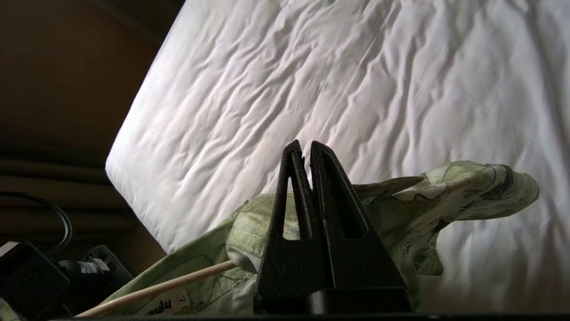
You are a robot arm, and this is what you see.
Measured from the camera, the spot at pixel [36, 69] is 123.9 centimeters away.
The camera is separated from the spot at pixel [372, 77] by 48.6 centimeters.
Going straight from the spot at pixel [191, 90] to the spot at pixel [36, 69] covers 103.5 centimeters.
